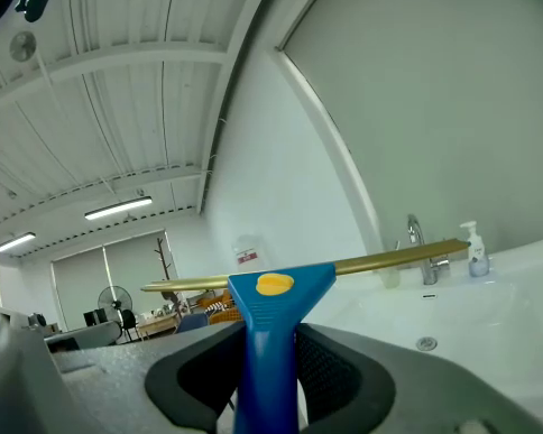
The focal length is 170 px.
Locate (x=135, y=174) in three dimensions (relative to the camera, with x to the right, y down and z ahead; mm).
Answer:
(-2067, -716, 2213)

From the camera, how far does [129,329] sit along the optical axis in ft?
8.922

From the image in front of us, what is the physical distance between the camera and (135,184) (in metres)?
2.212

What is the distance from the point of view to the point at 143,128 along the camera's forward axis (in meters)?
1.614

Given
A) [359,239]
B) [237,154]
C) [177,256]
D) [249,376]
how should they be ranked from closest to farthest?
[249,376], [359,239], [237,154], [177,256]

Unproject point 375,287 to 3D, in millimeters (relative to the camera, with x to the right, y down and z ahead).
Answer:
(463, 301, 633)

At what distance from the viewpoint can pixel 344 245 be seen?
0.825m

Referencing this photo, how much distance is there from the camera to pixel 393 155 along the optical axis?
2.253 ft

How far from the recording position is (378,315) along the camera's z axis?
450 mm

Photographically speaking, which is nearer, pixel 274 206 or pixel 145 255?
pixel 274 206

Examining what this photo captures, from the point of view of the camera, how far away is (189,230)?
4014mm

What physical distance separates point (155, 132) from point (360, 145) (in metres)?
2.172

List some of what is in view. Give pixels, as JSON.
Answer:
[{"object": "blue handle", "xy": [260, 395]}, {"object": "basin", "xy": [457, 312]}, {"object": "blade", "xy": [378, 259]}]

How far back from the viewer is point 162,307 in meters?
3.336

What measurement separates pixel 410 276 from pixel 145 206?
13.781ft

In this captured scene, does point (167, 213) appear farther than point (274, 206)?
Yes

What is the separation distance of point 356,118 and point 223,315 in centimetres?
220.4

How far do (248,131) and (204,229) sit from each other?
323.8 cm
